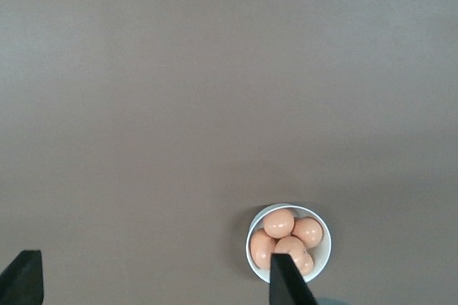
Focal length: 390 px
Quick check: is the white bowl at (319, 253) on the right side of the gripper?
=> yes
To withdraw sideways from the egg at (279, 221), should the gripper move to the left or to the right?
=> left
